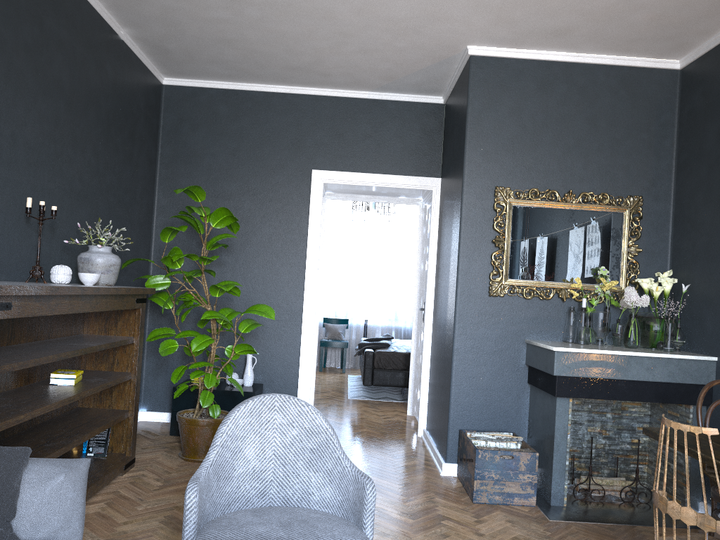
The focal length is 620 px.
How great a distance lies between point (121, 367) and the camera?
405 centimetres

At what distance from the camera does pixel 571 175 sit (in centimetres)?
440

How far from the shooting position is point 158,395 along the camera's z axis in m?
5.44

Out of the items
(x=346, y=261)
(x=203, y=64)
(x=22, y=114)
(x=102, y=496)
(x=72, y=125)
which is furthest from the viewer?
(x=346, y=261)

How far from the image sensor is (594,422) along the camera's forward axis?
4.32 metres

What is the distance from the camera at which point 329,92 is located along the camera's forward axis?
5.51 metres

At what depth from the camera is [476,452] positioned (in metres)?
3.76

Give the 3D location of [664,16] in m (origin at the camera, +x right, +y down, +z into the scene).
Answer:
(1.84, -1.59, 3.75)

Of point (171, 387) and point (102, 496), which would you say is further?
point (171, 387)

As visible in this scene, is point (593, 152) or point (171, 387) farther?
point (171, 387)

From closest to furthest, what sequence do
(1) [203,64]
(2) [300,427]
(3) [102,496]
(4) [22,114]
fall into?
(2) [300,427], (4) [22,114], (3) [102,496], (1) [203,64]

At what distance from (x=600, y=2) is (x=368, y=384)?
15.5 feet

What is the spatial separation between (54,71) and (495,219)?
2.90 metres

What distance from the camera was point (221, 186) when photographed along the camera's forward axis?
5.48 meters

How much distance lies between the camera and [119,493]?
139 inches

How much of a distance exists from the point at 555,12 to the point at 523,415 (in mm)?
2634

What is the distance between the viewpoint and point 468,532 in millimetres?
3283

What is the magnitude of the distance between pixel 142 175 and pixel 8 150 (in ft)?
6.58

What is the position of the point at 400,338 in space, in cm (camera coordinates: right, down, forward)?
(65, 94, 1003)

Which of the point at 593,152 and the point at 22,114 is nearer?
the point at 22,114

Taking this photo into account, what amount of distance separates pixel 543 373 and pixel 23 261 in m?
3.14

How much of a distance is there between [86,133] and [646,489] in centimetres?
442

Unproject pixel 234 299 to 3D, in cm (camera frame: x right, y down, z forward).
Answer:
(-110, 17, 547)
